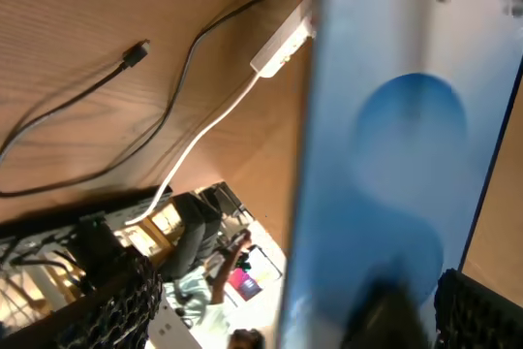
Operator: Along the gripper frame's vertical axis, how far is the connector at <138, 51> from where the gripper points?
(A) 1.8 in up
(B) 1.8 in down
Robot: (A)
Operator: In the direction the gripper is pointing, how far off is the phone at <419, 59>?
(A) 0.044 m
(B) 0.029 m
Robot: (B)
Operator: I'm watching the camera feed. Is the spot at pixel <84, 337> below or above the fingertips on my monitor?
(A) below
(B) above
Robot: (A)
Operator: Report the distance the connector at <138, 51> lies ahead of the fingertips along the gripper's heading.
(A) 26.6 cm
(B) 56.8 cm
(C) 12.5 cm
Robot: (A)
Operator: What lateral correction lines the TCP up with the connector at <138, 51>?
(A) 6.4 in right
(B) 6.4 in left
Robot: (B)
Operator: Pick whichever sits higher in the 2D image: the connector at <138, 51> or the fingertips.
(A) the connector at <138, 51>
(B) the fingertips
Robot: (A)
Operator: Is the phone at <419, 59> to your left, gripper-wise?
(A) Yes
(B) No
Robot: (B)
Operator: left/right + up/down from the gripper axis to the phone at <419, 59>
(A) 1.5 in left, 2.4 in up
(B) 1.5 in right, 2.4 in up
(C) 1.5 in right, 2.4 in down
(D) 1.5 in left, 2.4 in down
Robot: (B)
